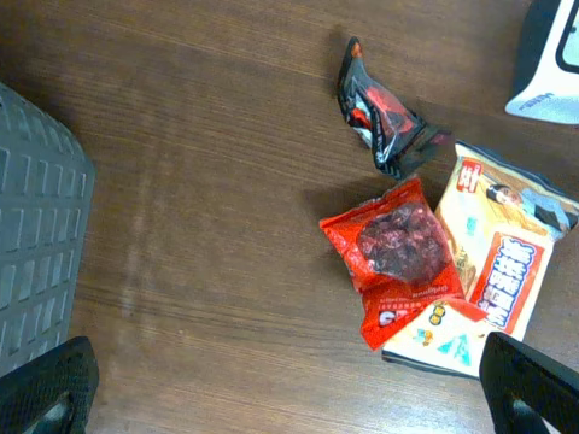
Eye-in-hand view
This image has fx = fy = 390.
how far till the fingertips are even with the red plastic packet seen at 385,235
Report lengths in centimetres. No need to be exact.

24 centimetres

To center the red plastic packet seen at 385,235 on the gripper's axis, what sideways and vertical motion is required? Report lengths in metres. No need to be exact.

0.09 metres to the right, then 0.10 metres down

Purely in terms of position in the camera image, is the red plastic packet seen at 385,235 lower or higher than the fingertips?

higher

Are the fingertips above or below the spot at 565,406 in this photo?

above

